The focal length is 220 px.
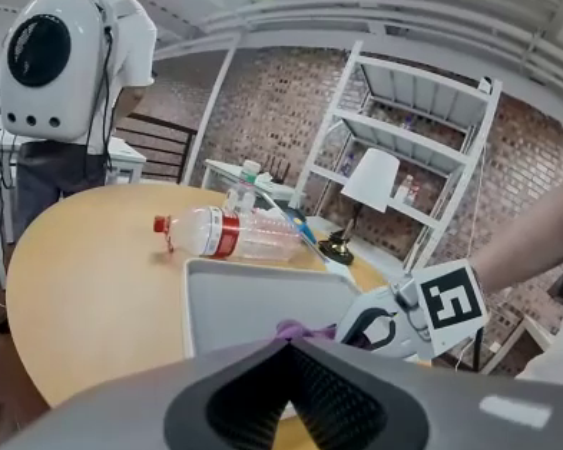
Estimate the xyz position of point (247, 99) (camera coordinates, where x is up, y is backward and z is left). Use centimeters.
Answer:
(155.8, -247.6, 42.5)

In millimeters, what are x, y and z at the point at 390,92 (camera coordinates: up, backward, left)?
(1083, -1502, -874)

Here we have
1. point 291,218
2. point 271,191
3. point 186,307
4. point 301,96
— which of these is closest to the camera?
point 186,307

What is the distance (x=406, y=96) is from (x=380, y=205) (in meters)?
1.41

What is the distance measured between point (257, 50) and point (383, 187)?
2.84 m

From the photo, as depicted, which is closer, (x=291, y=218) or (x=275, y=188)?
(x=291, y=218)

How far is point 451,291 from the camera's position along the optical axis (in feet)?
0.57

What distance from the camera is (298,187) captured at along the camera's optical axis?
60.35 inches

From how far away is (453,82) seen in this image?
0.94 m

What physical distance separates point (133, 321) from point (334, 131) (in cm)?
211.8

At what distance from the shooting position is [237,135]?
2.57 meters

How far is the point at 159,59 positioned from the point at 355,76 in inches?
165.30

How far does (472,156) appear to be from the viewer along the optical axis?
0.95 meters

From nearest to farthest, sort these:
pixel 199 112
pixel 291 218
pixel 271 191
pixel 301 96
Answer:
1. pixel 291 218
2. pixel 271 191
3. pixel 301 96
4. pixel 199 112

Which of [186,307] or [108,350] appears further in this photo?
[186,307]

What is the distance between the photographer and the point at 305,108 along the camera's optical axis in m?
2.11

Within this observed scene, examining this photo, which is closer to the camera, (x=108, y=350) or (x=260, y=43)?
(x=108, y=350)

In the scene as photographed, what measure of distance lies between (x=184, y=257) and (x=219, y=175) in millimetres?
1652

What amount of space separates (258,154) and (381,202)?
2025 mm

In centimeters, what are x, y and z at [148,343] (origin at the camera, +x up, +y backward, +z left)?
(-13.5, -20.6, 15.4)

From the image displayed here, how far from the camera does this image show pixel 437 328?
175 mm

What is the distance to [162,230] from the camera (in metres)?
0.37

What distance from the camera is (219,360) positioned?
8.0 cm
